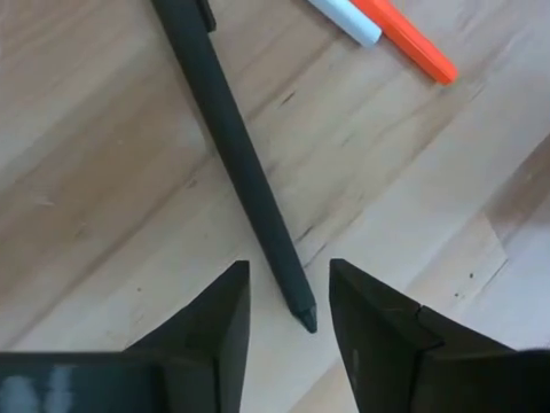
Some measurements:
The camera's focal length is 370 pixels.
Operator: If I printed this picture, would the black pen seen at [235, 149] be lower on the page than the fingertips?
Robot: No.
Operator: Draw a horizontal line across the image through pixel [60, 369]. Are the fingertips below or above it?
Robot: Above.
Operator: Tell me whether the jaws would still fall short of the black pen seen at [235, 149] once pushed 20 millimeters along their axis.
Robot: No.
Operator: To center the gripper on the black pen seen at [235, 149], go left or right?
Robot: Left.
